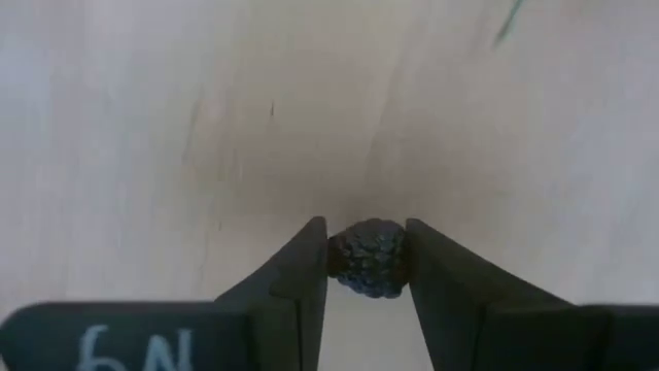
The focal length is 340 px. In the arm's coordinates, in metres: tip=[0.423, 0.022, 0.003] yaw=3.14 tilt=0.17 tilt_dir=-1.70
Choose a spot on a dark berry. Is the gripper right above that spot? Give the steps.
Dark berry: pixel (368, 259)
Spot straight below the gripper: (361, 241)
Gap right in the image ≈ 0.001 m
Gap up in the image ≈ -0.001 m
Image right, in the arm's axes = (cos(yaw), sin(yaw)) = (cos(3.14), sin(3.14)) = (-1.000, 0.002)
Image up, in the arm's axes = (-sin(yaw), cos(yaw)) = (-0.002, -1.000)
Move = gap right · image right + gap up · image up = 0.001 · (-1.000, 0.002) + (-0.001) · (-0.002, -1.000) = (-0.001, 0.001) m
Goal = tip + move = (0.423, 0.022) + (-0.001, 0.001) = (0.422, 0.023) m
Distance to move = √((-0.001)² + 0.001²) = 0.001 m
Lined up (within 0.02 m)? 0.001 < 0.02, so yes
